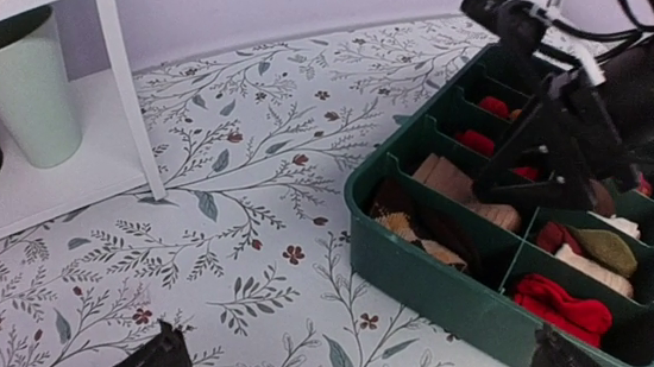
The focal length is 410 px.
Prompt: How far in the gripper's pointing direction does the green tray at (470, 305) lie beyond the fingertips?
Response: It's 10.4 cm.

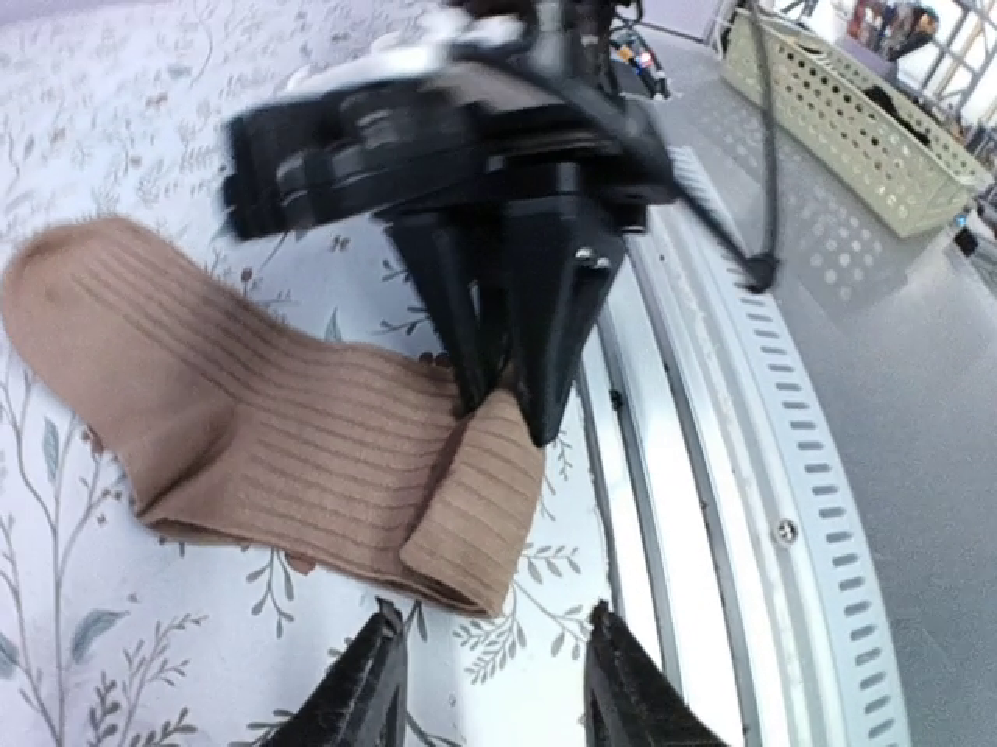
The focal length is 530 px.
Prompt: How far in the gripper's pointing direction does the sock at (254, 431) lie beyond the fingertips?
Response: It's 7.7 cm.

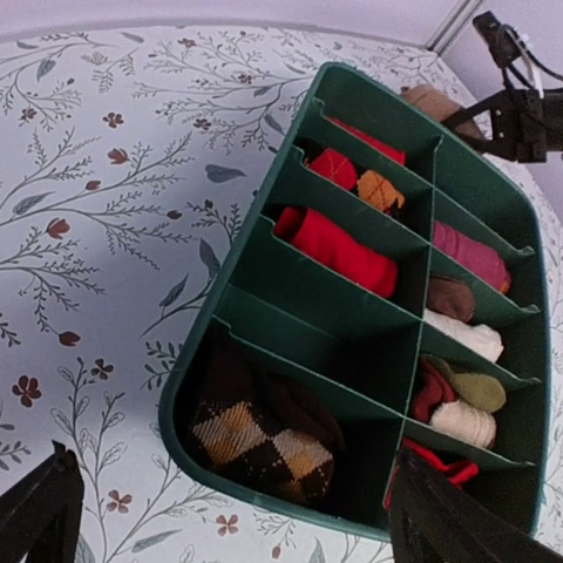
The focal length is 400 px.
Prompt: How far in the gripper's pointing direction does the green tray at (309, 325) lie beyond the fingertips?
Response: It's 16.0 cm.

